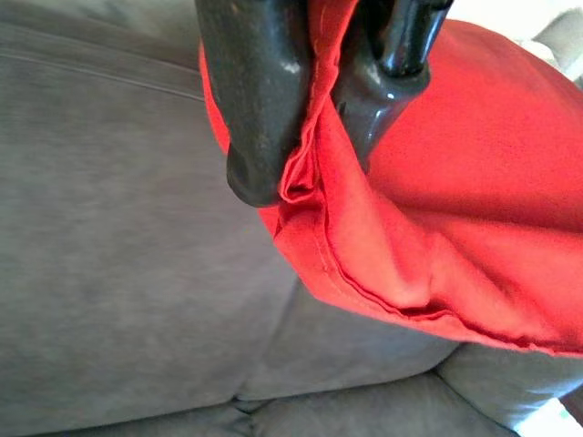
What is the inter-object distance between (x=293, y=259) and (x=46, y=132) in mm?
302

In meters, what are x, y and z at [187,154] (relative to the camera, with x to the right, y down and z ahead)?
(-0.102, -0.060, 0.339)

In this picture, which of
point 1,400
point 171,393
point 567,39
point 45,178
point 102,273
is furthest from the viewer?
point 567,39

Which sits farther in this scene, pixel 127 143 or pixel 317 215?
pixel 127 143

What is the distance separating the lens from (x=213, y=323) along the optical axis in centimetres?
45.8

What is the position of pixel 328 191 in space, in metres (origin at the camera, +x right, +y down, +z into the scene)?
(0.006, -0.005, 0.063)

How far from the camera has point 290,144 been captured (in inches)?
2.39

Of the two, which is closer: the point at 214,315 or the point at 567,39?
the point at 214,315

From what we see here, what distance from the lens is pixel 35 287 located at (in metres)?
0.338

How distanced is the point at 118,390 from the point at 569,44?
111.6cm

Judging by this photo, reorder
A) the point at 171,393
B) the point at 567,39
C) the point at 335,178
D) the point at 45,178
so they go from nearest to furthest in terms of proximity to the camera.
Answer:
the point at 335,178
the point at 45,178
the point at 171,393
the point at 567,39

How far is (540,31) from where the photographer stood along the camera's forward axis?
0.822 metres

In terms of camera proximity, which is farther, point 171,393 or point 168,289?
point 171,393

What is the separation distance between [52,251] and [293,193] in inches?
13.41

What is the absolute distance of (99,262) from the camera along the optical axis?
346 mm

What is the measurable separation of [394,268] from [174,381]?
0.544 meters

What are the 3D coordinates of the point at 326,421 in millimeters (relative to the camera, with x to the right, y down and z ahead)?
(60, 389, 683)

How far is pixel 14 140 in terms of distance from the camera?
0.919 ft

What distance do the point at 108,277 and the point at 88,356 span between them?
13.4 centimetres

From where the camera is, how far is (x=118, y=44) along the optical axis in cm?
35.0

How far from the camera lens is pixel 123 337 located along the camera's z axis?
0.418 metres

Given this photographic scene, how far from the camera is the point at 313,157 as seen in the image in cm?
6.3

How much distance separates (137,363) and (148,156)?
287 mm
